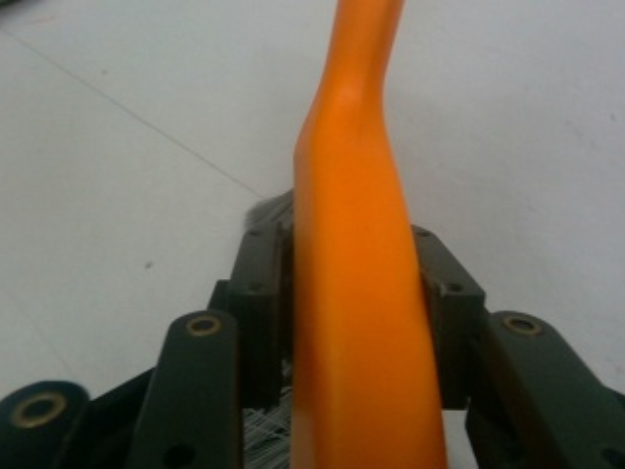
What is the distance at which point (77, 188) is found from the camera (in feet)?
0.609

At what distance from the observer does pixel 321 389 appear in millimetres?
71

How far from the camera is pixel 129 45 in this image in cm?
22.7

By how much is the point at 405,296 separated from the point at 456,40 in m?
0.150

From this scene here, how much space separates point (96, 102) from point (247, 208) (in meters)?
0.111

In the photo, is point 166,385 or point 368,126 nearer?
point 166,385

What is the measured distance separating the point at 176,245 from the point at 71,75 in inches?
5.32

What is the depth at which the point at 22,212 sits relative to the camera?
18.5 centimetres

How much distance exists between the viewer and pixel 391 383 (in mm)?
70

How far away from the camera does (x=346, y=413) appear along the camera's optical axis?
67 mm

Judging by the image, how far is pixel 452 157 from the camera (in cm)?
15.9

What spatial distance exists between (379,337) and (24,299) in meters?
0.154

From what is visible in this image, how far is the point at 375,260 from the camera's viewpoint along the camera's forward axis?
8.4cm

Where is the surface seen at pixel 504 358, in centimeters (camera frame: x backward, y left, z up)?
(-6.3, -2.8, -1.8)

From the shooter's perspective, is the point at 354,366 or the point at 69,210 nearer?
the point at 354,366

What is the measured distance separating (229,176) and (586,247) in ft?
0.423

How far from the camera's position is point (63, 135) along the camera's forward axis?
0.203 m

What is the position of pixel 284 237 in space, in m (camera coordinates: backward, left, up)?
(-0.103, 0.007, -0.001)

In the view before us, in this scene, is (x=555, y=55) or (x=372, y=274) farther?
(x=555, y=55)

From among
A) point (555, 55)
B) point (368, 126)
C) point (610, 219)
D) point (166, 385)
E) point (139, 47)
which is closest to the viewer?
point (166, 385)

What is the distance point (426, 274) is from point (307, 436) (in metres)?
0.036

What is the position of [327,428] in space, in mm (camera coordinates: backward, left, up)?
(-67, -2, -31)

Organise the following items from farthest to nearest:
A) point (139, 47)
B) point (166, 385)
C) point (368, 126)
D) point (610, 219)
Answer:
point (139, 47), point (610, 219), point (368, 126), point (166, 385)
